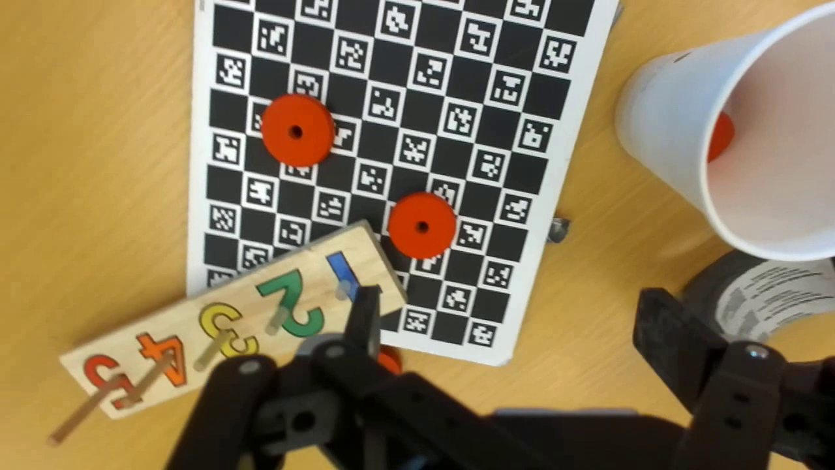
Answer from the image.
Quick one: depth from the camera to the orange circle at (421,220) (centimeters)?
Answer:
approximately 25.5 centimeters
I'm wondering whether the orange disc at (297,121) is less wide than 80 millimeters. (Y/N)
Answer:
Y
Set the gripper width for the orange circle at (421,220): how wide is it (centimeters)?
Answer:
approximately 3.6 centimeters
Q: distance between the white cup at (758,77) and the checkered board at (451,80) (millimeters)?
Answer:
approximately 148 millimeters
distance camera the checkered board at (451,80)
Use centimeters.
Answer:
approximately 24.0 centimeters
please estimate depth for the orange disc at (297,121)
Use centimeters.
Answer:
approximately 24.1 centimeters
